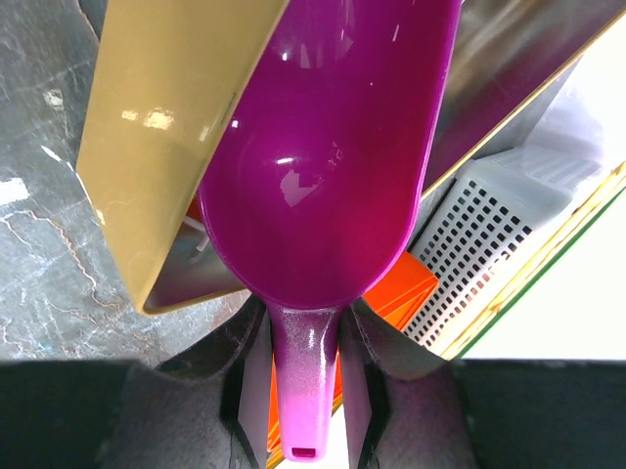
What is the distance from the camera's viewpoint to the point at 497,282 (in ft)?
1.195

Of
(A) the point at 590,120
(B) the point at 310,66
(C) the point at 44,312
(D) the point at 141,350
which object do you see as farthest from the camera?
(A) the point at 590,120

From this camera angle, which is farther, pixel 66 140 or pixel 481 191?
pixel 481 191

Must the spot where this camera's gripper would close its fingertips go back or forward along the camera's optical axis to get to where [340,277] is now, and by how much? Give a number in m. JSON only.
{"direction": "back", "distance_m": 0.044}

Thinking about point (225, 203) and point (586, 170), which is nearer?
point (225, 203)

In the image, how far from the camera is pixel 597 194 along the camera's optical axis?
35.4 centimetres

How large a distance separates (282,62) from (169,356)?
0.669ft

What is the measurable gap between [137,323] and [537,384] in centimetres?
19.5

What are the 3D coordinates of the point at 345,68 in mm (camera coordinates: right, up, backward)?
(8, 41, -93)

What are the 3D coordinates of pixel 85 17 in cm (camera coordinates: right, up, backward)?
(-5.6, 5.5, -9.4)

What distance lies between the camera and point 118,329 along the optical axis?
0.185 metres

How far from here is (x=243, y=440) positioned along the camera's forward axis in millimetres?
67

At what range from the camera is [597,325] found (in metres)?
0.561

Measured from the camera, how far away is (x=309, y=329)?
0.111 meters

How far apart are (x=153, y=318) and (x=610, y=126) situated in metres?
0.543

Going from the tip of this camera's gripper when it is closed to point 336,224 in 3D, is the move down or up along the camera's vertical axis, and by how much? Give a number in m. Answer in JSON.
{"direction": "up", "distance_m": 0.024}

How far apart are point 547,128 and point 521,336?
357 millimetres

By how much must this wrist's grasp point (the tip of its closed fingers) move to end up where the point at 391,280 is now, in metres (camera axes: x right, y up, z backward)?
(0.076, -0.021, -0.204)

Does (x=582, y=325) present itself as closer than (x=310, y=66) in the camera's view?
No

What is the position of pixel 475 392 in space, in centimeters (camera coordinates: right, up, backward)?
(1.4, -1.3, -3.3)

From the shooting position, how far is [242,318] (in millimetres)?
105

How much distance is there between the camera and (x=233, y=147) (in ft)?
0.318

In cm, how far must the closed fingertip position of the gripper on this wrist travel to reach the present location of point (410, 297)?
21.9

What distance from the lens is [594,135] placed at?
473mm

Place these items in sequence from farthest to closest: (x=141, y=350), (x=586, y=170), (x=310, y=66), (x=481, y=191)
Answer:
(x=586, y=170) → (x=481, y=191) → (x=141, y=350) → (x=310, y=66)

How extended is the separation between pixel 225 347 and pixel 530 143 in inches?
21.83
